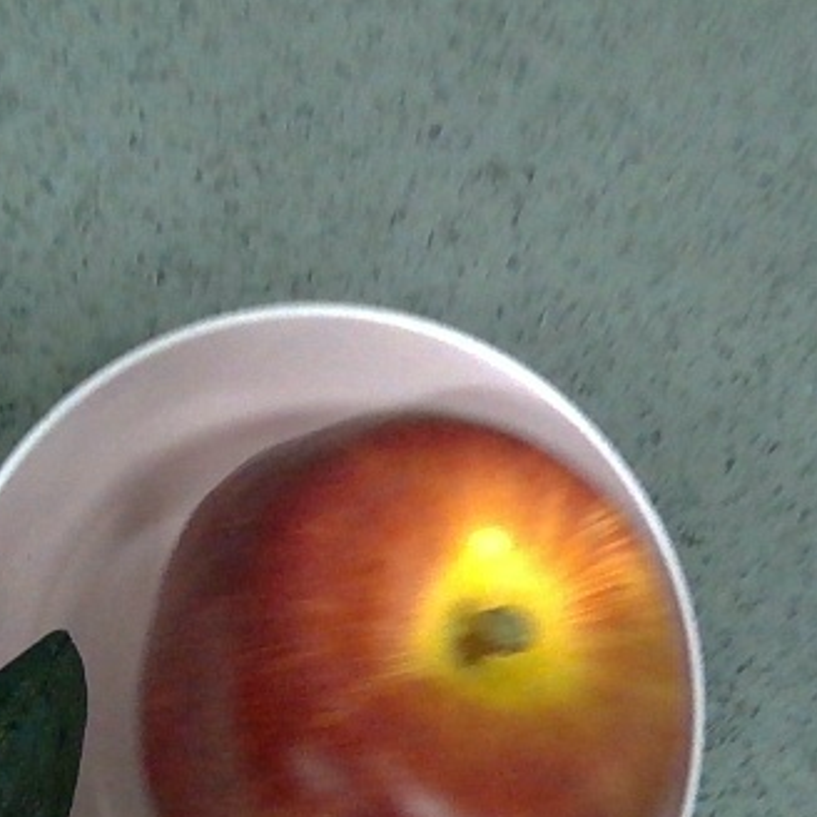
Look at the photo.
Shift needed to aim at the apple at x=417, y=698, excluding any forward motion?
0.8 cm to the left / 1.3 cm down.
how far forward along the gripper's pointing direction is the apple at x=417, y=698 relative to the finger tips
About 0.9 cm.
